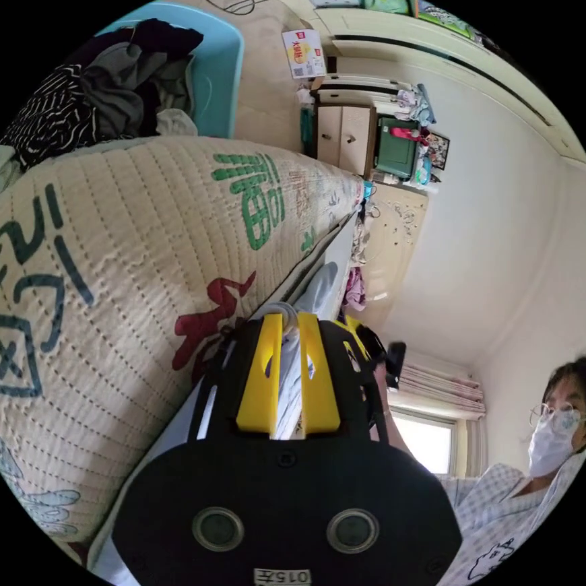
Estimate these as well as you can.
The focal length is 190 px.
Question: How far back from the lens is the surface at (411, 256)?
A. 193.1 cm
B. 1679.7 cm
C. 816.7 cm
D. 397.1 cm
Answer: A. 193.1 cm

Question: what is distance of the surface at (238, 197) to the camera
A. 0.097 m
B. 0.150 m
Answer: B. 0.150 m

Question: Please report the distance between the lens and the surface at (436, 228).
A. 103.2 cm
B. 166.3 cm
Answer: B. 166.3 cm

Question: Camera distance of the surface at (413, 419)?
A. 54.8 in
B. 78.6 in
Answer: B. 78.6 in

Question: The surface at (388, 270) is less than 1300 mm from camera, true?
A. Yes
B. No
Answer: B. No

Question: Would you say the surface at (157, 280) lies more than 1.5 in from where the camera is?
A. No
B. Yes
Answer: B. Yes

